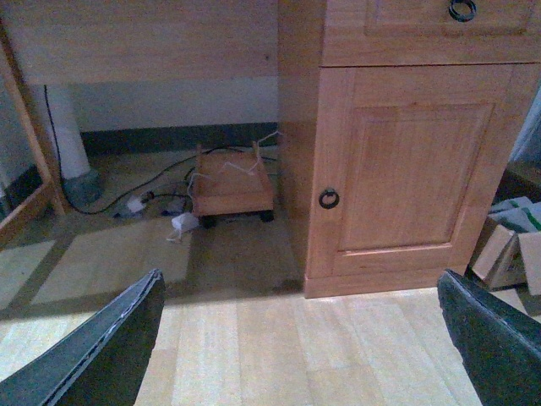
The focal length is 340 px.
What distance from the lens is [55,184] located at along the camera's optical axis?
120.0 centimetres

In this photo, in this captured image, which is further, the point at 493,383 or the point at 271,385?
the point at 271,385

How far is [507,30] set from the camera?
1.823ft

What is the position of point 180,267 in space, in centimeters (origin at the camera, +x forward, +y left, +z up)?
(94.2, 25.2, -17.0)

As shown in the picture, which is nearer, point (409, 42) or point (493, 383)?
point (493, 383)

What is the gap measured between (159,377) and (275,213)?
652 millimetres

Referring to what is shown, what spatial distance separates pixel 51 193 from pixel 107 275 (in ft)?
1.633

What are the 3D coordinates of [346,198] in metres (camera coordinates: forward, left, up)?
(0.699, -0.156, 0.018)

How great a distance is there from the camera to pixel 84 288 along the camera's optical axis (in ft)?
2.870

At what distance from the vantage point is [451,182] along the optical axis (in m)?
0.703

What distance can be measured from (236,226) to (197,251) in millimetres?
167

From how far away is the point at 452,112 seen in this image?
2.048 ft

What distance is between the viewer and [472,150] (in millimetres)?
669

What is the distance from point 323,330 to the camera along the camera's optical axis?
2.474ft

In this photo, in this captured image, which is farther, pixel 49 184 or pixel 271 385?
pixel 49 184

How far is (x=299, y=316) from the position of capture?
788 mm

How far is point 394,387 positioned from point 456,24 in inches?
25.63

